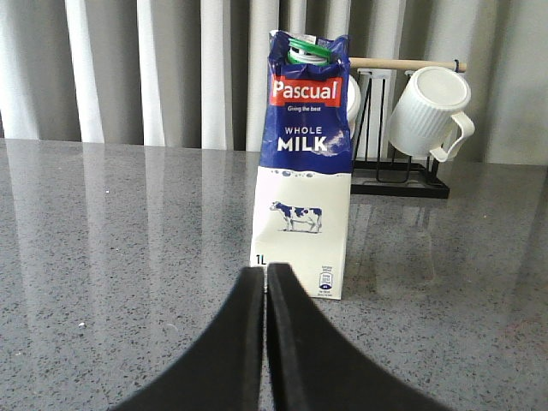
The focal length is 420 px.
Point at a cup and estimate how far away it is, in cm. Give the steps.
Position in the image: (434, 98)
Opposite edges: (415, 155), (458, 74)
Apparent size = √((458 - 415)² + (155 - 74)²) = 92 px
True size ≈ 11.3 cm
Distance = focal length · true size / apparent size = 420 · 11.3 / 92 = 51.6 cm
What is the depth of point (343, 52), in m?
0.298
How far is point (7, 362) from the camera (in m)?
0.259
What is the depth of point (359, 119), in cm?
65.0
